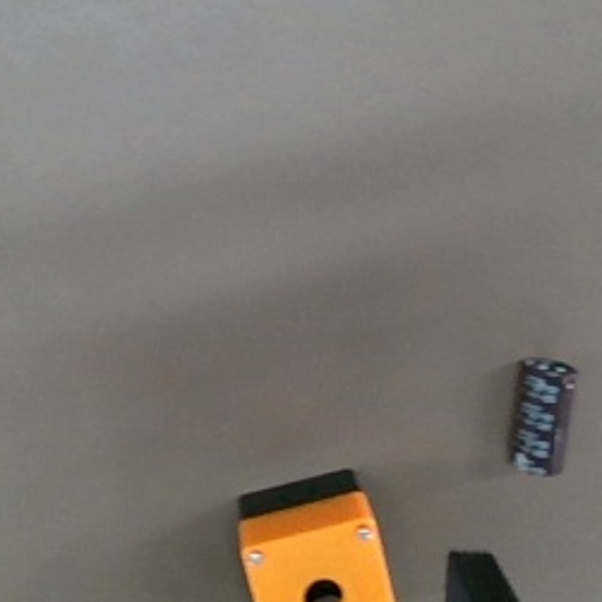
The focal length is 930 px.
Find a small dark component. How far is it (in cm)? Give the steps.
Location: (543, 387)
Opposite edges: (531, 474), (549, 360)
Span in the image = √((549 - 531)² + (474 - 360)²) = 115 px
Actual span ≈ 6.7 cm
Depth = focal length × actual span / span in the image = 930 × 6.7 / 115 = 54.2 cm
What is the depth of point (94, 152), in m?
0.506
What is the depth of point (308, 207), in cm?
51.7
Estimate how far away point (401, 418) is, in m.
0.545
